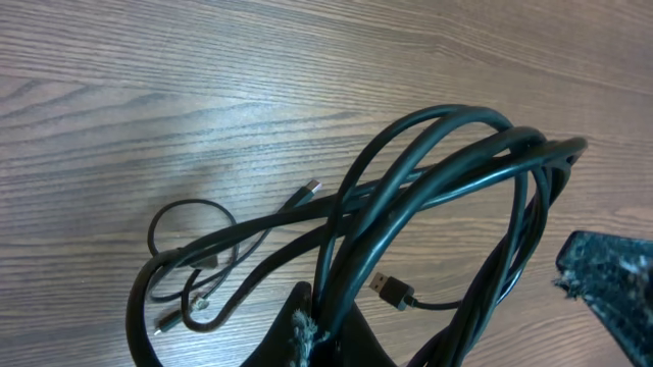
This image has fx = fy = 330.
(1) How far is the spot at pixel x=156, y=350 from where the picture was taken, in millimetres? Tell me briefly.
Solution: The spot at pixel x=156, y=350 appears at a camera distance of 288 mm.
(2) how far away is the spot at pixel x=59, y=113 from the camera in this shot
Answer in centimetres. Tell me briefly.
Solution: From where the picture was taken, the spot at pixel x=59, y=113 is about 25.4 cm away.
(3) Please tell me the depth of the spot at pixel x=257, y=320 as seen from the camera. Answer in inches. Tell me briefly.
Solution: From the lens, the spot at pixel x=257, y=320 is about 12.7 in away.
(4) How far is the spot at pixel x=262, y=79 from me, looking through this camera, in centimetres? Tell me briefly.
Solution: The camera is separated from the spot at pixel x=262, y=79 by 31.5 cm.
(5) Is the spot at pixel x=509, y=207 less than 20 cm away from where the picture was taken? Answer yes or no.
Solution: no
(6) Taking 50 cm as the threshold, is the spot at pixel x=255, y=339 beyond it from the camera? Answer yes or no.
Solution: no
